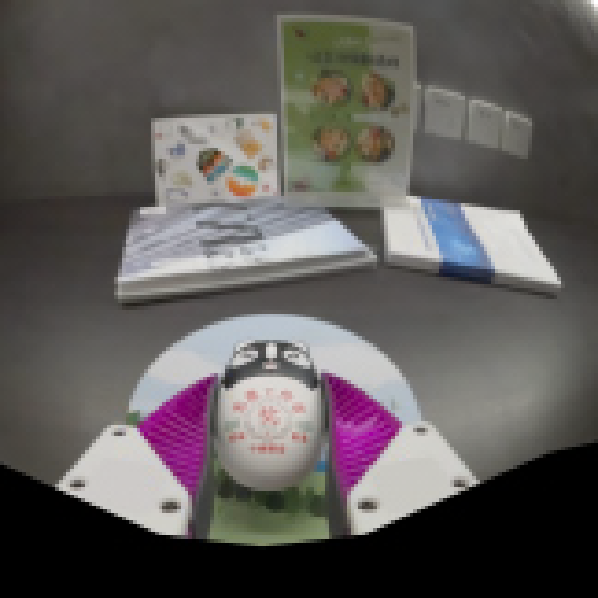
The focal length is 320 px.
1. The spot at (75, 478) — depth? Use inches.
2.5
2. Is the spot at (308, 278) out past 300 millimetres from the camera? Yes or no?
Yes.
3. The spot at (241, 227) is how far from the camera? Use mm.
520
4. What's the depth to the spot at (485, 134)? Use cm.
61.1
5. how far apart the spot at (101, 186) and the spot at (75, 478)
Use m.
0.797
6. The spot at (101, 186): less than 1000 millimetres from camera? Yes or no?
Yes.
